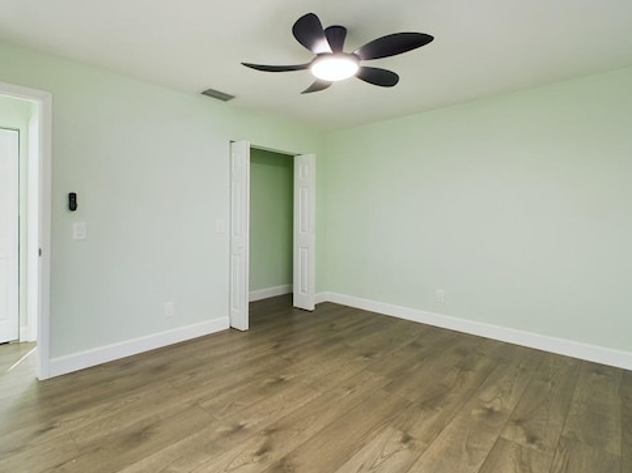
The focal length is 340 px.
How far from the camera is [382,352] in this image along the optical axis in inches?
130

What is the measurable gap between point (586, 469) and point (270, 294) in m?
4.04

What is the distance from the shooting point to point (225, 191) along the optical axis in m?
3.68

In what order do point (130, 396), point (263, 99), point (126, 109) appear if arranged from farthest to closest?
point (263, 99) → point (126, 109) → point (130, 396)

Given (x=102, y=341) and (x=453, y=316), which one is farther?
(x=453, y=316)

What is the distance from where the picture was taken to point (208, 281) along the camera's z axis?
3.61 metres

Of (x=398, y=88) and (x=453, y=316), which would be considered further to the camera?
(x=453, y=316)

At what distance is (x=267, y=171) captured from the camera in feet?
17.3

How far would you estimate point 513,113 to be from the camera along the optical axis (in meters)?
3.52

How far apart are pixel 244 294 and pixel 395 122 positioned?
282 centimetres

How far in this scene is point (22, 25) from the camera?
197cm

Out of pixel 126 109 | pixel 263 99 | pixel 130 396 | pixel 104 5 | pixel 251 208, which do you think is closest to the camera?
pixel 104 5

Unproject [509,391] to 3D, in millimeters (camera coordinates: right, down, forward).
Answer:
(1381, 1105, 2697)

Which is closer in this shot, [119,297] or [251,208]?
[119,297]

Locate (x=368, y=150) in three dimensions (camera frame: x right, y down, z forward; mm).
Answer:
(680, -1180, 4583)

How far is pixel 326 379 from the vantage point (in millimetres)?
2731

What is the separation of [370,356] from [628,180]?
264cm

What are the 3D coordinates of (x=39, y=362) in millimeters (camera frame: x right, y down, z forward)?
(-2113, 953, 2493)

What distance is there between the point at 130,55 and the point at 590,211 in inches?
162

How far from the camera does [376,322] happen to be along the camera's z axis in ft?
13.8

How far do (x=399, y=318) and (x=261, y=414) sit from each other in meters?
2.57

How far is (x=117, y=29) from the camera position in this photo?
2.06 m

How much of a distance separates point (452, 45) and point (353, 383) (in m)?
2.60
